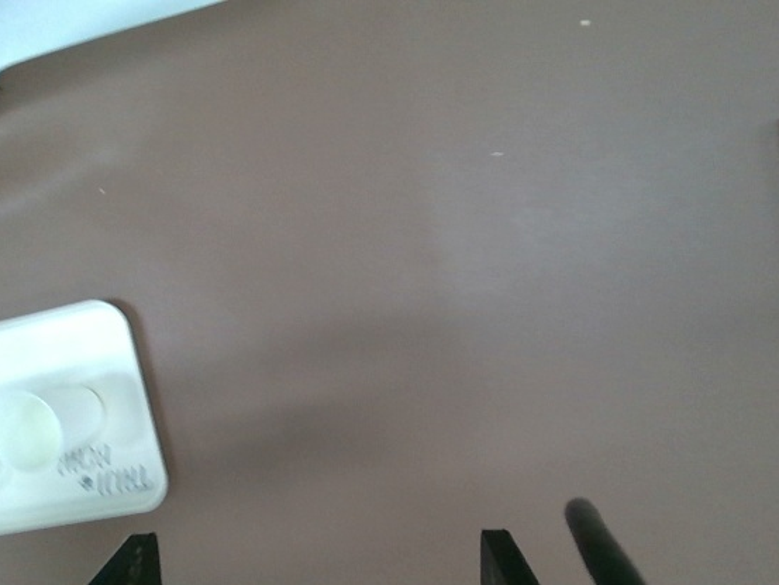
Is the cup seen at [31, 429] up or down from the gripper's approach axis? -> In gripper coordinates, the vertical direction toward the cup seen at [31, 429] is down.
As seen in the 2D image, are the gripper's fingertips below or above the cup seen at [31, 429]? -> In the 2D image, the gripper's fingertips are below the cup seen at [31, 429].
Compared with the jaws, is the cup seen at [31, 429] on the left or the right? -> In the photo, the cup seen at [31, 429] is found to the left of the gripper.
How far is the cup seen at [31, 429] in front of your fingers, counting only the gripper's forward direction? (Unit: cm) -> The approach depth from the fingertips to the cup seen at [31, 429] is about 33.8 centimeters.
